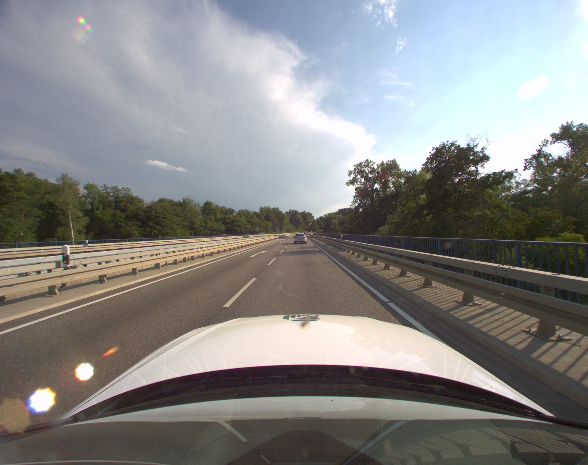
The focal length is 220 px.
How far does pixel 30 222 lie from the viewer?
5006 centimetres

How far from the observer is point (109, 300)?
5.15m

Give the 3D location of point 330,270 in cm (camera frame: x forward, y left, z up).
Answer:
(883, -131, -154)

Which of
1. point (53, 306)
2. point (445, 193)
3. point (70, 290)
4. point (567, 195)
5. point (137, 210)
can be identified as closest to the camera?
point (53, 306)

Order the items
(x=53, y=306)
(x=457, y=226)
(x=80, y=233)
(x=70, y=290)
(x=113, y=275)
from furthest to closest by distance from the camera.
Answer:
(x=80, y=233) → (x=457, y=226) → (x=113, y=275) → (x=70, y=290) → (x=53, y=306)

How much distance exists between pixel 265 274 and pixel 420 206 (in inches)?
922

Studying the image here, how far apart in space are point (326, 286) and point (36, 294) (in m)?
7.37

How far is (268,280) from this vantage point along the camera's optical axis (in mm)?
7008

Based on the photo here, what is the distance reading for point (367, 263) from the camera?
9.75 m

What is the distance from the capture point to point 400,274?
22.6 ft

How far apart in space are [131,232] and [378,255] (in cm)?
8317

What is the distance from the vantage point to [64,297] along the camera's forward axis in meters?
5.25

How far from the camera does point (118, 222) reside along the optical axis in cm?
7655

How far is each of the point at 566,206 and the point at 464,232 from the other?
29386 millimetres

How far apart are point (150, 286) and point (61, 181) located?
71.3 m

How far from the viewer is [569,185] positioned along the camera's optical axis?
3395 centimetres

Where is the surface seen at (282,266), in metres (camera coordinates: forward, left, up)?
(9.84, 0.69, -1.57)

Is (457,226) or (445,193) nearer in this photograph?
(457,226)

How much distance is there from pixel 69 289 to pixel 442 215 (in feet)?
90.4

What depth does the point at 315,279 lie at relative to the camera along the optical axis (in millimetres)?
7133

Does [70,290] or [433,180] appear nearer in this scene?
[70,290]

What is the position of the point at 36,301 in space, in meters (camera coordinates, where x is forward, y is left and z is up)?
(4.98, 5.93, -1.56)

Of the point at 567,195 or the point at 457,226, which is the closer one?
the point at 457,226
